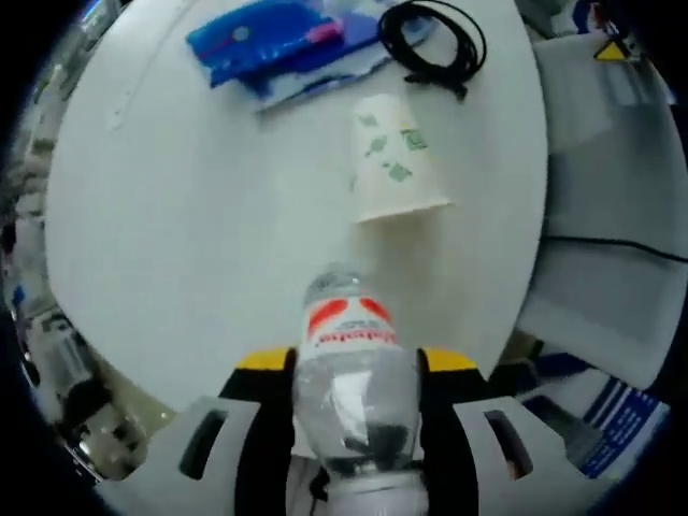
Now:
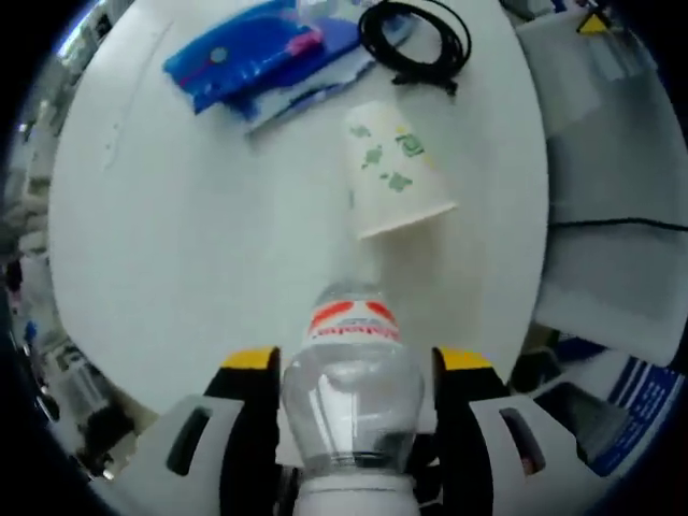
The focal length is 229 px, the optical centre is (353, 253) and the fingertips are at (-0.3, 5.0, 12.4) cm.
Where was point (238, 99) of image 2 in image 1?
[254, 78]
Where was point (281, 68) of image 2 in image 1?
[299, 54]
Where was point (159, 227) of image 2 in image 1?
[164, 195]
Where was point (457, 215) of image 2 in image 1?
[453, 212]
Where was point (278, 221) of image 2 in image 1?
[281, 200]
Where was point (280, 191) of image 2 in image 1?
[285, 170]
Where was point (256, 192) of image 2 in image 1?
[261, 169]
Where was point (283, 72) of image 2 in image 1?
[300, 58]
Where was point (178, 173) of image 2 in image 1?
[188, 144]
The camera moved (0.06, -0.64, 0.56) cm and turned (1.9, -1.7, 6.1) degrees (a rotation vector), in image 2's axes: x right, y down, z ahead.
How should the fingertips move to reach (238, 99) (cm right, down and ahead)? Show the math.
In image 1: (254, 78)
Lens distortion: too large to triangulate
Depth by eye ≈ 14.3 cm
Right of the camera ≈ -9.8 cm
Down from the camera ≈ -13.1 cm
From the fingertips = (right, down, depth) - fingertips = (-9.8, -13.1, 14.3) - (-0.3, 5.0, 12.4) = (-9.5, -18.1, 1.9) cm
If I closed now, would that point be between the fingertips? no
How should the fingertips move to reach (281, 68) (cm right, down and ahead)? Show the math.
In image 1: (299, 54)
Lens distortion: too large to triangulate
Depth by eye ≈ 14.2 cm
Right of the camera ≈ -6.2 cm
Down from the camera ≈ -16.1 cm
From the fingertips = (right, down, depth) - fingertips = (-6.2, -16.1, 14.2) - (-0.3, 5.0, 12.4) = (-5.9, -21.1, 1.8) cm
If I closed now, would that point be between the fingertips? no
